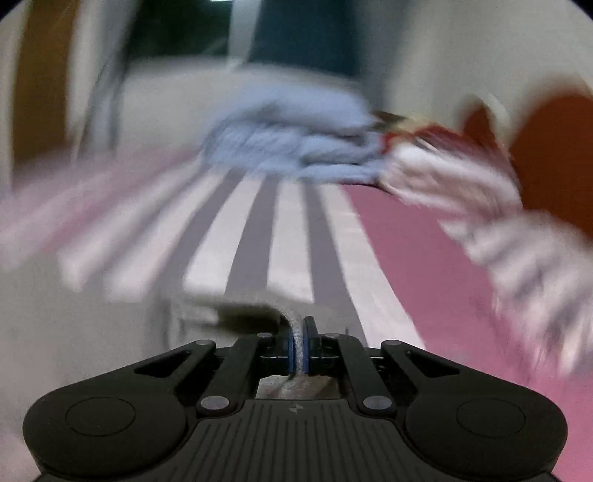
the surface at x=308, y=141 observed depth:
74.1 centimetres.
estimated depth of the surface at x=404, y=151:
70.4 centimetres.
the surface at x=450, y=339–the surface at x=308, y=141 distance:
63.8 centimetres.
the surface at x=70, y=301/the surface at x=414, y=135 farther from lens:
The surface at x=414, y=135.
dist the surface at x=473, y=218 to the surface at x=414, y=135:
31.3 centimetres.
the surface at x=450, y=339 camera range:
29.7 centimetres.
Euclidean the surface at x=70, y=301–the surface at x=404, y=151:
82.1 centimetres.
